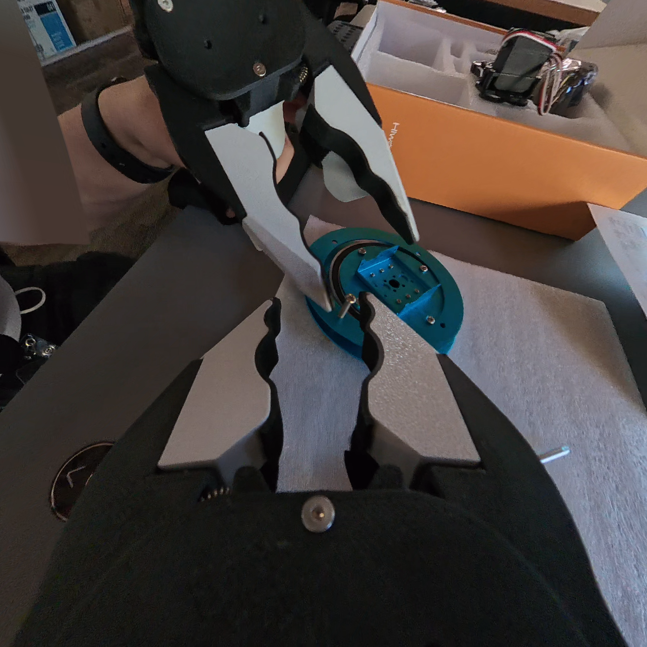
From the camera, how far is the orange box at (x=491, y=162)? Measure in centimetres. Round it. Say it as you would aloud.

twenty-five centimetres

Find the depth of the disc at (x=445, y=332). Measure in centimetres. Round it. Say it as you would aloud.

eighteen centimetres

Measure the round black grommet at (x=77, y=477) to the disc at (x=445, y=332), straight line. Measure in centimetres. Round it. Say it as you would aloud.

twenty-two centimetres

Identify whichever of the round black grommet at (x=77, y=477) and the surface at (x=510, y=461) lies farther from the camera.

the round black grommet at (x=77, y=477)

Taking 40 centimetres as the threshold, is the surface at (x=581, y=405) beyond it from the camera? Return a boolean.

false

